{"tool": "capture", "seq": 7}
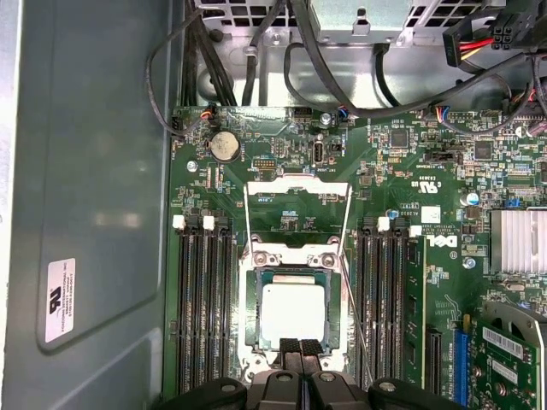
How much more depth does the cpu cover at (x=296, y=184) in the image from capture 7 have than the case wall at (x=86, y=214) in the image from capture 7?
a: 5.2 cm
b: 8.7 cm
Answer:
b
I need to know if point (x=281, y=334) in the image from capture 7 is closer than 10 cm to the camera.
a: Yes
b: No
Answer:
b
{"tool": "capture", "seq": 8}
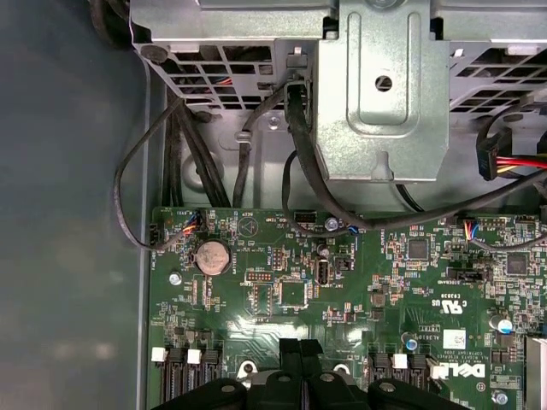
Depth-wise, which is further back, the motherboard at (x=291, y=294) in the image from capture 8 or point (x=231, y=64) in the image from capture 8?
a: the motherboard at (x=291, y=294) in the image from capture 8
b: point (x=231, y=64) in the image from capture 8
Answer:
a
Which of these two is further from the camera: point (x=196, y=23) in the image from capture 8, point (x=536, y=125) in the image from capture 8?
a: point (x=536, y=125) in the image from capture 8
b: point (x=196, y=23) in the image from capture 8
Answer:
a
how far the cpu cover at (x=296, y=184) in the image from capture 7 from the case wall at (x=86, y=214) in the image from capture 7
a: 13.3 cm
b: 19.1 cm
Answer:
a
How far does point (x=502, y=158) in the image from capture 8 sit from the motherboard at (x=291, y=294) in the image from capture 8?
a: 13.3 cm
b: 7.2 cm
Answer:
a
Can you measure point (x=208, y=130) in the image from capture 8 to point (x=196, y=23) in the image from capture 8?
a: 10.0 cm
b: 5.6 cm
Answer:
a
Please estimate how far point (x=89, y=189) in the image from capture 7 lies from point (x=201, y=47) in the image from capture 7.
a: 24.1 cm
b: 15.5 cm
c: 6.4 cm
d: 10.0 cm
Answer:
b
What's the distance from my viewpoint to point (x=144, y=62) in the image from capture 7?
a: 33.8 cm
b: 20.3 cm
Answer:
b
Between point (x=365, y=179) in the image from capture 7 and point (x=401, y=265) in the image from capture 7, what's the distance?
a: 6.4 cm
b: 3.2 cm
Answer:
a
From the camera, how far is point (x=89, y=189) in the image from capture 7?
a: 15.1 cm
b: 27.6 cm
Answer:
a
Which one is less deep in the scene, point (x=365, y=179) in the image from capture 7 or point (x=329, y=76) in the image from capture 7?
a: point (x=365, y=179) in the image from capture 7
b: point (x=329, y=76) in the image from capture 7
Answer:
b
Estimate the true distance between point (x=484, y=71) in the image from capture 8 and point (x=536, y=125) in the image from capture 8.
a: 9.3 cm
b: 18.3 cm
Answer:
a
